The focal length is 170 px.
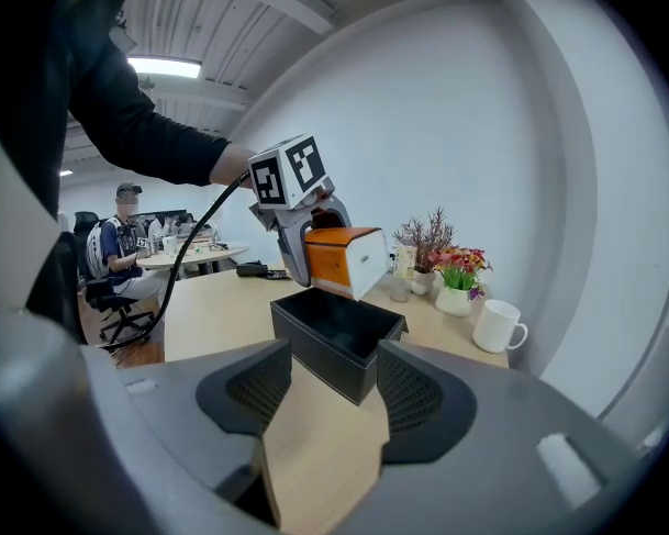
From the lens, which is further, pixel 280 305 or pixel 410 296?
pixel 410 296

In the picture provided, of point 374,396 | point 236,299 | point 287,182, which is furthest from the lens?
point 236,299

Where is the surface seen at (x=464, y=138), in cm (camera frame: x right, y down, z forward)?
(62.2, -61.1, 54.0)

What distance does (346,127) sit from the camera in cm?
95.7

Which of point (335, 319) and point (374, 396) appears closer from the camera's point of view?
point (374, 396)

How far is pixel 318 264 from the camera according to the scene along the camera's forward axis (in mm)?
220

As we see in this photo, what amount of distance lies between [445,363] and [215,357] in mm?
101

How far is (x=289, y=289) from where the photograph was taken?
0.575 m

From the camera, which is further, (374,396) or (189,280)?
(189,280)

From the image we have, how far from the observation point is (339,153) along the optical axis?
3.451 ft

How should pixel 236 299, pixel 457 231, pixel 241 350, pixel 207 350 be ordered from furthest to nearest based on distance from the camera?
pixel 457 231 → pixel 236 299 → pixel 207 350 → pixel 241 350

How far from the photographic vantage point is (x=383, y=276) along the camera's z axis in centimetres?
71.9

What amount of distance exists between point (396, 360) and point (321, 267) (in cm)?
15.4

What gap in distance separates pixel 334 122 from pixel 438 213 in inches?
45.03

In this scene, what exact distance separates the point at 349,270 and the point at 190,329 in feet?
1.343

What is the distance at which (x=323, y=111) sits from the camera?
3.399 feet

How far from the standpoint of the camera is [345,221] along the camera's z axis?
0.915ft

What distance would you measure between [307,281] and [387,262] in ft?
0.397

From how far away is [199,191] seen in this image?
357.8cm

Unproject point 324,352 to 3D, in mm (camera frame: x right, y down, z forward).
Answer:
(-13, 113, 210)

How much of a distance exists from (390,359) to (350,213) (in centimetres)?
111.9

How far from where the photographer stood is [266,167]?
158 millimetres

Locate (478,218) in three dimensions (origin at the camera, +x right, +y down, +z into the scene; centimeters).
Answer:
(67.1, -22.4, 60.7)
